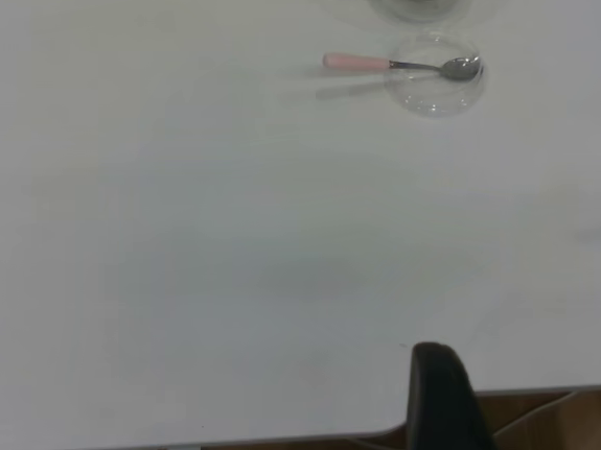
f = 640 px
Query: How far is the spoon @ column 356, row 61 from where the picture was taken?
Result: roughly 0.553m
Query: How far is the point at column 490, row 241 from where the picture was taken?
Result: roughly 0.504m
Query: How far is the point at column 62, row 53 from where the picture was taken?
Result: roughly 0.591m
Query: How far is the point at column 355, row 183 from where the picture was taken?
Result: roughly 0.529m
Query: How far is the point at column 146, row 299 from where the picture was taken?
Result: roughly 0.485m
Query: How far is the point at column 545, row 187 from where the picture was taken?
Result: roughly 0.525m
